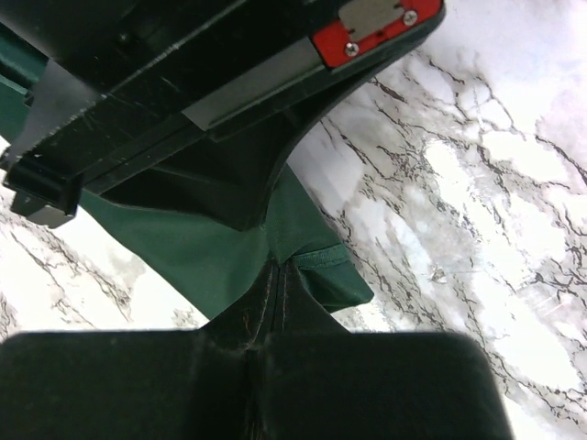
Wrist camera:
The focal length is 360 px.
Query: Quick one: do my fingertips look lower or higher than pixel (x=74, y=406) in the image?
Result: higher
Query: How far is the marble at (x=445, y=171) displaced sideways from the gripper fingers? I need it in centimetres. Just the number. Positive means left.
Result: -7.1
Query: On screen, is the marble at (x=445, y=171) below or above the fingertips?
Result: above
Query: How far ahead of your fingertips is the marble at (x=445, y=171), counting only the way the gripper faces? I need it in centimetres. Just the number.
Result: 3.6
